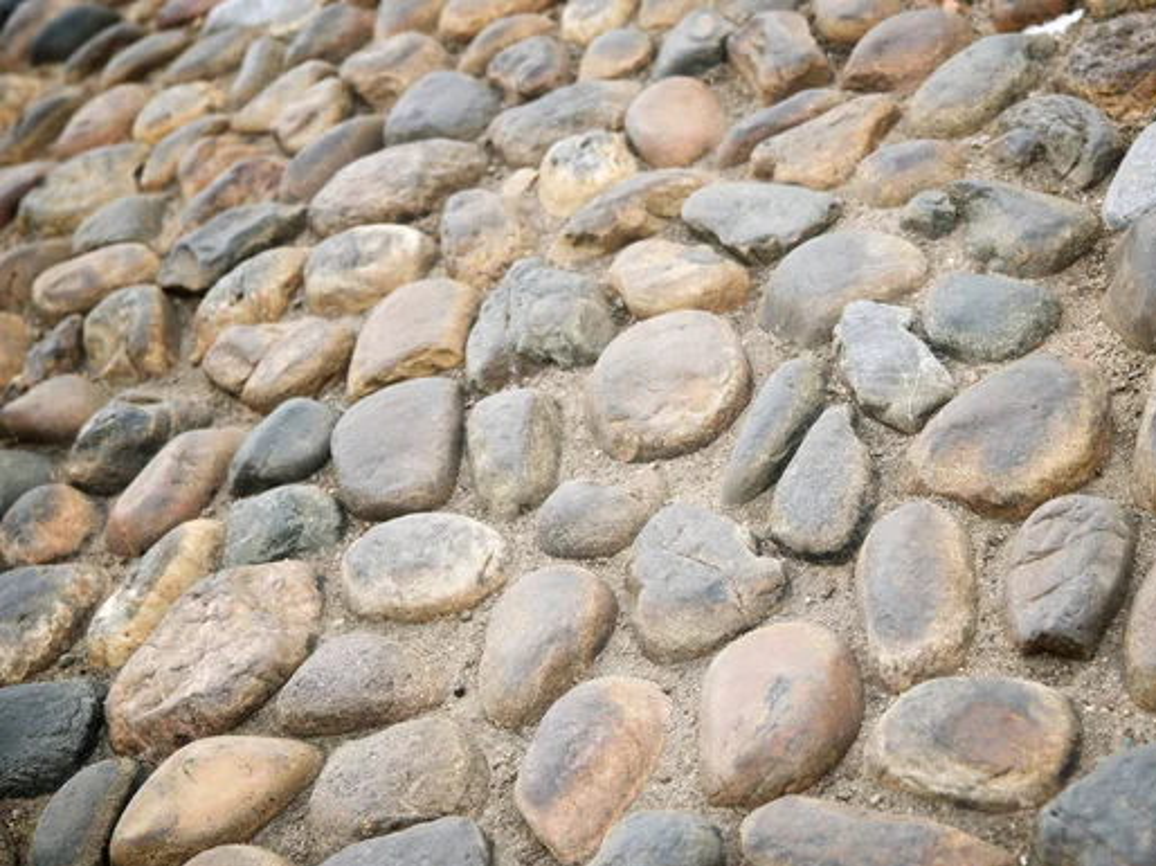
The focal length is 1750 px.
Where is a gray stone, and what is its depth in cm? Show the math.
Position in the image: (698, 583)
Opposite edges: (639, 642), (750, 534)
Span in the image = sqrt((750 - 639)^2 + (642 - 534)^2) = 155 px
Actual span ≈ 9.9 cm
Distance from the camera = focal length * actual span / span in the image = 1750 * 9.9 / 155 = 111.8 cm
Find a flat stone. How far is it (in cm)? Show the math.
Position in the image: (208, 801)
Opposite edges: (111, 858), (309, 745)
Span in the image = sqrt((309 - 111)^2 + (858 - 745)^2) = 228 px
Actual span ≈ 14.7 cm
Distance from the camera = focal length * actual span / span in the image = 1750 * 14.7 / 228 = 112.8 cm
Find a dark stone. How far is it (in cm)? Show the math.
Position in the image: (284, 446)
Opposite edges: (230, 489), (333, 408)
Span in the image = sqrt((333 - 230)^2 + (489 - 408)^2) = 131 px
Actual span ≈ 10.1 cm
Distance from the camera = focal length * actual span / span in the image = 1750 * 10.1 / 131 = 134.9 cm
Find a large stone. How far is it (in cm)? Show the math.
Position in the image: (219, 657)
Opposite edges: (113, 743), (313, 574)
Span in the image = sqrt((313 - 113)^2 + (743 - 574)^2) = 262 px
Actual span ≈ 18.1 cm
Distance from the camera = focal length * actual span / span in the image = 1750 * 18.1 / 262 = 120.9 cm
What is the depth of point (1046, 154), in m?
1.29
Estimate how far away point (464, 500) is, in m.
1.27
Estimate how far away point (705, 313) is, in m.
1.28
